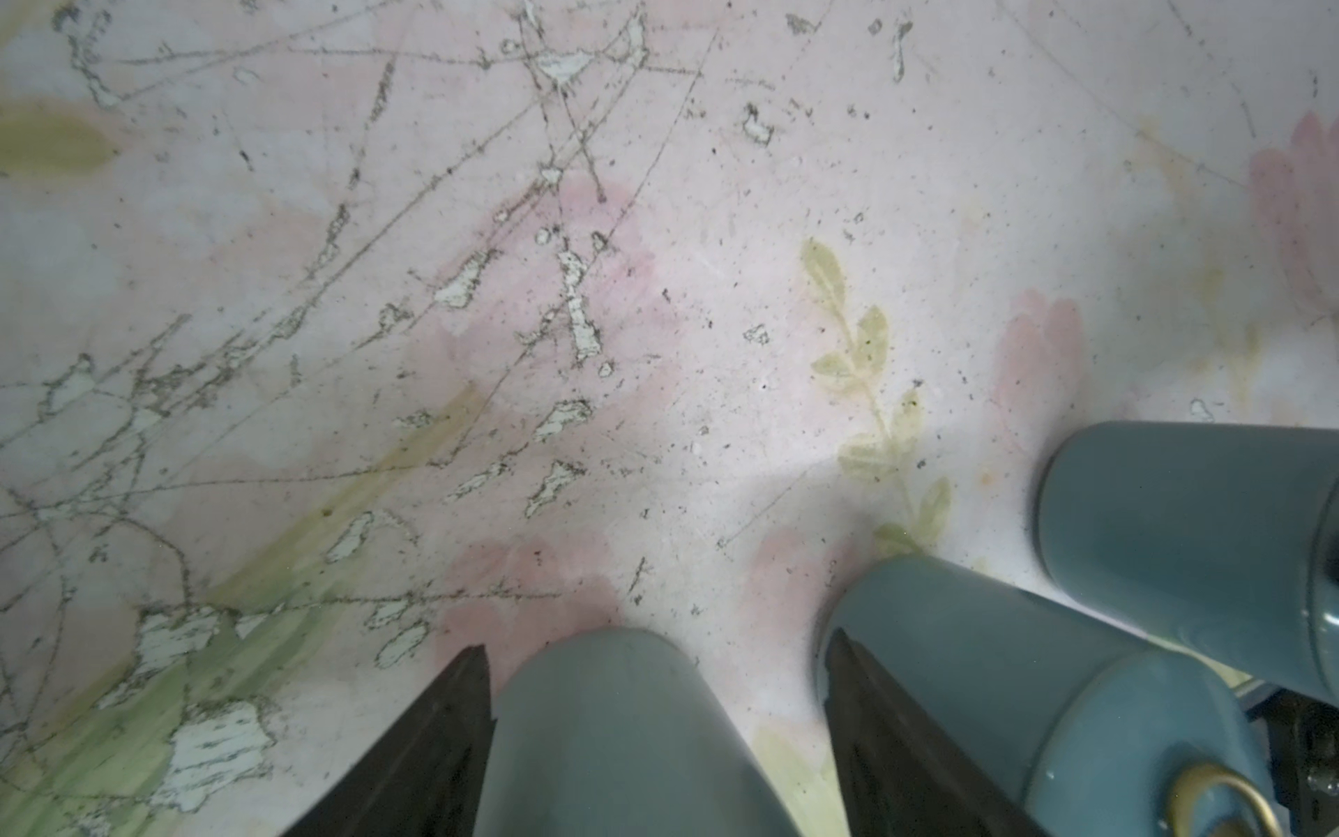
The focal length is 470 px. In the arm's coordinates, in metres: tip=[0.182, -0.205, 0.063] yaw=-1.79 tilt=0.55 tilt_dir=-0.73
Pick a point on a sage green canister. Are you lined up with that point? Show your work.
Sage green canister: pixel (1188, 518)
Spot straight below the gripper: (612, 580)
Offset right in the picture ≈ 0.177 m
Offset up in the picture ≈ 0.017 m
Picture right, in the arm's axes = (cos(yaw), sin(yaw)) = (cos(-1.79), sin(-1.79)) = (-0.217, -0.976)
Picture up, in the arm's axes = (-sin(yaw), cos(yaw)) = (0.976, -0.217)
Move = offset right × picture right + offset up × picture up = 0.177 × (-0.217, -0.976) + 0.017 × (0.976, -0.217) = (-0.022, -0.176) m
New position = tip + move = (0.182, -0.205) + (-0.022, -0.176) = (0.160, -0.381) m
Distance to move = √((-0.022)² + (-0.176)²) = 0.177 m
Lined up (within 0.02 m)? 0.177 ≥ 0.02, so no
